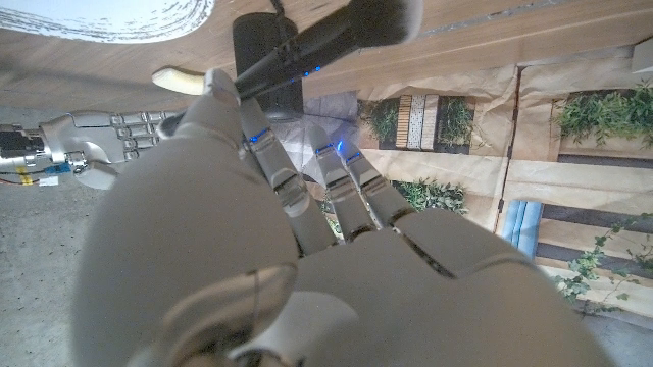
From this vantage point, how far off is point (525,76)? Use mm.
The camera is 469 mm from point (525,76).
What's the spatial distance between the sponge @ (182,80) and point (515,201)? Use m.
I get 0.698 m.
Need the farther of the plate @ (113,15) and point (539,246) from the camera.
The more distant is point (539,246).
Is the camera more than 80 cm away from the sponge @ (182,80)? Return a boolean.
false
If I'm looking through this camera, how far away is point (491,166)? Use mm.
Its depth is about 503 mm.
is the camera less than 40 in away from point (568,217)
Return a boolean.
true
